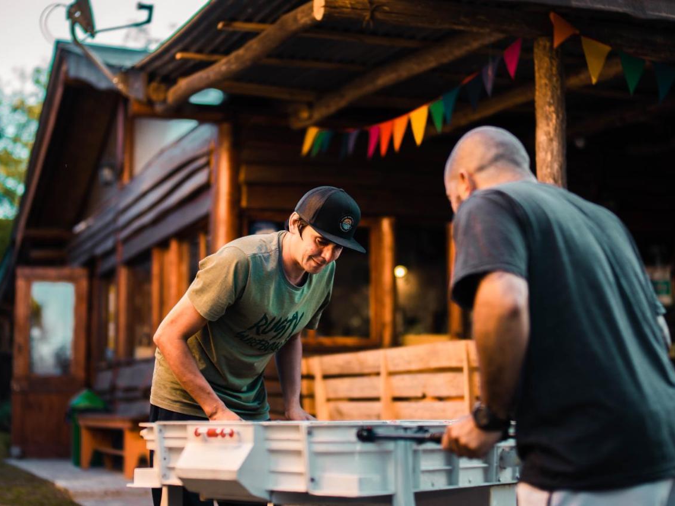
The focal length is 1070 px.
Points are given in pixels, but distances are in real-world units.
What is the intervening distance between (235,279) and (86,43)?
32.6 feet

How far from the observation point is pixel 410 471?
3.15 meters

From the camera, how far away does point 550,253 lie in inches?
96.0

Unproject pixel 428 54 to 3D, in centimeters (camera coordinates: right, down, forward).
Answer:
(65, -140, 759)

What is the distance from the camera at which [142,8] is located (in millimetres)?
9486

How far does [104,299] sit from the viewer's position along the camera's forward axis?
1660 cm

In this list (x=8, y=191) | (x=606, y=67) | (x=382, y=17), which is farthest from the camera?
(x=8, y=191)

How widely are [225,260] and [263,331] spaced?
1.28 feet

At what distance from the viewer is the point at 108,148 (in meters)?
16.1

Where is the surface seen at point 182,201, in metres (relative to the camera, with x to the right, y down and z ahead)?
(-1.65, -0.54, 11.48)

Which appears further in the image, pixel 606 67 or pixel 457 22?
pixel 606 67

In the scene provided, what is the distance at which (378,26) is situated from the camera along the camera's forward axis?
24.2 ft

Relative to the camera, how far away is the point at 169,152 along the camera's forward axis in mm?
12128

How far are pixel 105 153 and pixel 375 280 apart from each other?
731cm

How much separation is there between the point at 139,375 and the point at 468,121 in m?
5.79

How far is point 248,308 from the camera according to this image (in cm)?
410

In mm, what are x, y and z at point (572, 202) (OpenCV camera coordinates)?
(566, -121, 2583)

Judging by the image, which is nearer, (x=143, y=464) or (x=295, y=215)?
(x=295, y=215)

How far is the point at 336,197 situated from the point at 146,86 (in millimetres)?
5529

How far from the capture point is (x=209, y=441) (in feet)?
11.1

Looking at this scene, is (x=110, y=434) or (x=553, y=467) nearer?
(x=553, y=467)

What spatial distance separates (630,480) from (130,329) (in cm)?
1244

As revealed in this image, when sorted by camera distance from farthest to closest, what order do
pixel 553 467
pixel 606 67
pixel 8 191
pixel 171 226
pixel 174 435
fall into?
pixel 8 191, pixel 171 226, pixel 606 67, pixel 174 435, pixel 553 467
